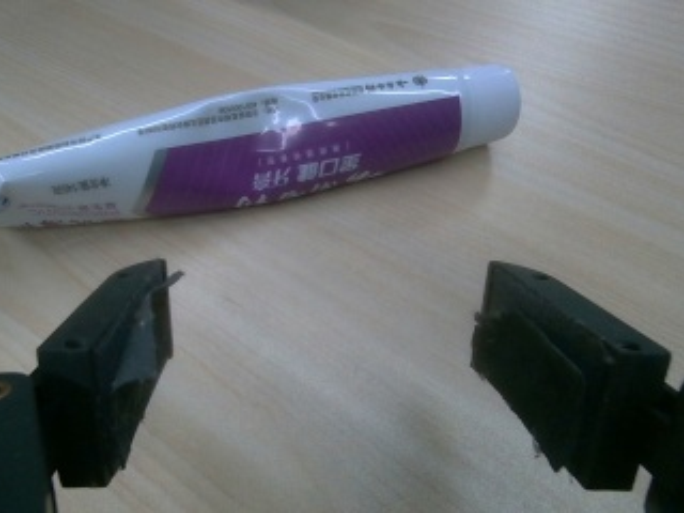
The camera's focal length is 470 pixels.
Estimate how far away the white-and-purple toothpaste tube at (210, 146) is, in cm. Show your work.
Physical size ≈ 3.5 cm
Endpoints: (202, 101), (221, 208)
Size in pixels = √((221 - 202)² + (208 - 101)²) = 109 px
Depth = focal length · physical size / size in pixels = 470 · 3.5 / 109 = 15.1 cm
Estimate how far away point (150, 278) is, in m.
0.088
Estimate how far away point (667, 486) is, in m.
0.063
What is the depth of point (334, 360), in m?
0.137
